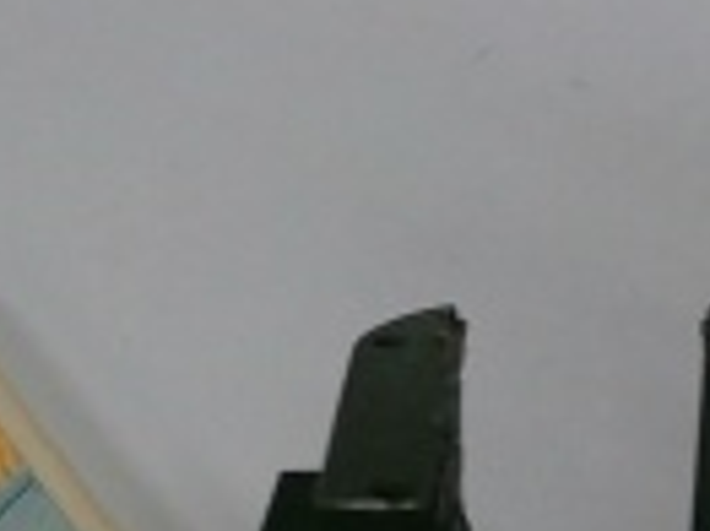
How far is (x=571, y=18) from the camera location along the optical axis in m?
0.20

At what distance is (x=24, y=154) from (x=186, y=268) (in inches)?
1.42

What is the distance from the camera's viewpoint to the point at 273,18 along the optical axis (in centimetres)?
20.9

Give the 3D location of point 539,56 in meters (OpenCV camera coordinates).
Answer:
(0.032, -0.035, 0.200)

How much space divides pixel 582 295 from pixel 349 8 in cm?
7.3

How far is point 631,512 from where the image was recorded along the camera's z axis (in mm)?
147

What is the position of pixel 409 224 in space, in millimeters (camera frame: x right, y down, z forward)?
(9, -6, 179)

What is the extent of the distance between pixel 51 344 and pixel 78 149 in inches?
1.48

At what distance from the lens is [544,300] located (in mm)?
168

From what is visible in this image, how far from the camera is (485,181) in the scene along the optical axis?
18.3cm

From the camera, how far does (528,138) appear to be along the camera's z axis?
188 millimetres

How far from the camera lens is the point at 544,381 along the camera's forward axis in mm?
160

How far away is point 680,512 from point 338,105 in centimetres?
8.7

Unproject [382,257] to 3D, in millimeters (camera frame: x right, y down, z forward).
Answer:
(4, -1, 175)

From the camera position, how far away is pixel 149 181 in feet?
0.62

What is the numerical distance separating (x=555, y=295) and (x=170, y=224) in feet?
0.19

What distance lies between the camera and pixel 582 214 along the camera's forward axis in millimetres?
178

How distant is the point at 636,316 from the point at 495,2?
7.0 cm
